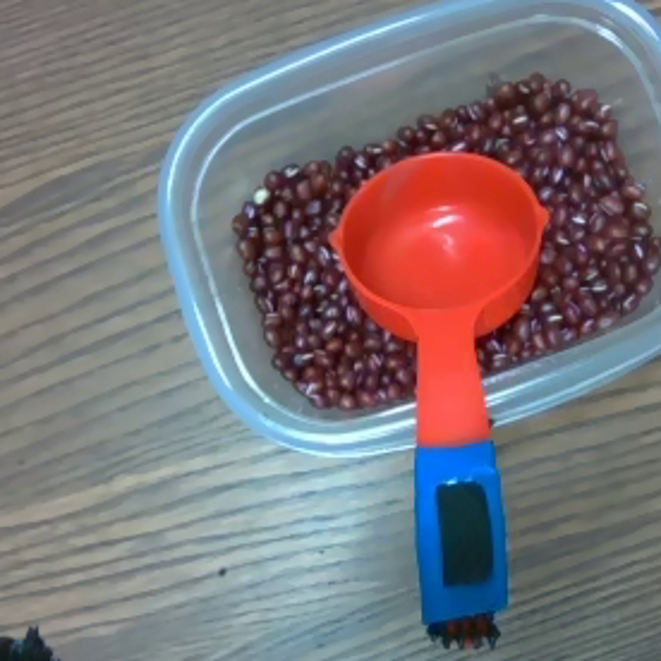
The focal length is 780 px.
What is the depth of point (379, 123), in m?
0.258
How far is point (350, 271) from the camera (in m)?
0.241
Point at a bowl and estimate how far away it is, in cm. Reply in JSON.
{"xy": [564, 27], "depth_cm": 23.4}
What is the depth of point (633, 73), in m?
0.235
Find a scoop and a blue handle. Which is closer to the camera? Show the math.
Scoop: pixel (434, 240), depth ~ 26.5 cm
Blue handle: pixel (461, 518), depth ~ 20.0 cm
Compare the depths: 20.0 < 26.5
Closer to the camera: blue handle
